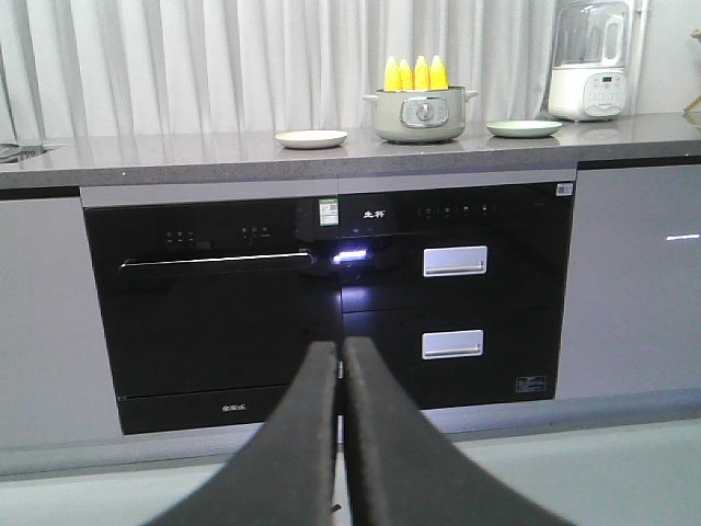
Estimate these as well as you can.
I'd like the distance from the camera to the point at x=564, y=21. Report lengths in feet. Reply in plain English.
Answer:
Approximately 5.8 ft.
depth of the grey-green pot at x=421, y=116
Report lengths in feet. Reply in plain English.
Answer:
4.4 ft.
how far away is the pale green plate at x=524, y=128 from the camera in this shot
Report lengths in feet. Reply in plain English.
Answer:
The depth is 4.7 ft.
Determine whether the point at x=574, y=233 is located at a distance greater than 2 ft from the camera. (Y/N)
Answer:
Y.
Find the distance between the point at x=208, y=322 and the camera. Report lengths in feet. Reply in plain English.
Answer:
About 4.5 ft from the camera.
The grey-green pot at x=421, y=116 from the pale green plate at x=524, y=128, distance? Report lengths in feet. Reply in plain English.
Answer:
Around 0.9 ft.
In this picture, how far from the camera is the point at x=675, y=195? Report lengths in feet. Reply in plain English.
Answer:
That's 4.5 ft.
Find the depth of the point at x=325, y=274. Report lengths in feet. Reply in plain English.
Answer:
The point at x=325, y=274 sits about 4.4 ft away.
